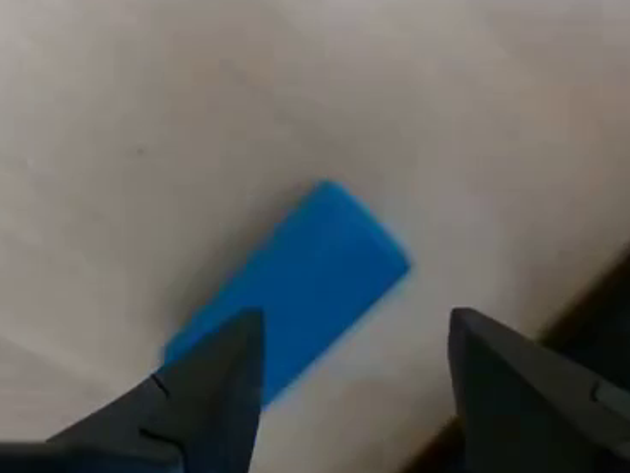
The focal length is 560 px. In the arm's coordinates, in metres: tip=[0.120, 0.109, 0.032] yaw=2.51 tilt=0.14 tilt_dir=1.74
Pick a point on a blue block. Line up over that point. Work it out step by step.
Blue block: at (288, 292)
Spot straight below the gripper: (343, 271)
Offset right in the image ≈ -0.012 m
Offset up in the image ≈ -0.005 m
Image right, in the arm's axes = (cos(yaw), sin(yaw)) = (cos(2.51), sin(2.51)) = (-0.807, 0.590)
Image up, in the arm's axes = (-sin(yaw), cos(yaw)) = (-0.590, -0.807)
Move = offset right × image right + offset up × image up = -0.012 × (-0.807, 0.590) + (-0.005) × (-0.590, -0.807) = (0.013, -0.003) m
Target = tip + move = (0.120, 0.109) + (0.013, -0.003) = (0.133, 0.106) m
Length of the move = √(0.013² + (-0.003)²) = 0.013 m
Already lined up (within 0.02 m)? 0.013 < 0.02, so yes
